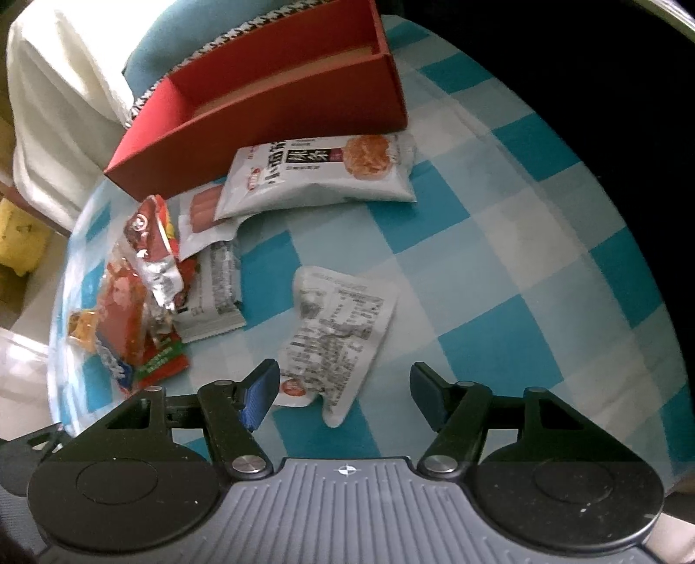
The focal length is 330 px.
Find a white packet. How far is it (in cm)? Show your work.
Position in the image: (346, 312)
Opposite edges: (322, 395), (348, 275)
Apparent span = sqrt((348 - 322)^2 + (395 - 275)^2) = 123 px
True span ≈ 7.2 cm
Distance from the camera = focal length * true span / apparent span = 330 * 7.2 / 123 = 19.3 cm
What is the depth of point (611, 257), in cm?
15.1
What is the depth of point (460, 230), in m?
0.186
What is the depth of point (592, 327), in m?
0.143
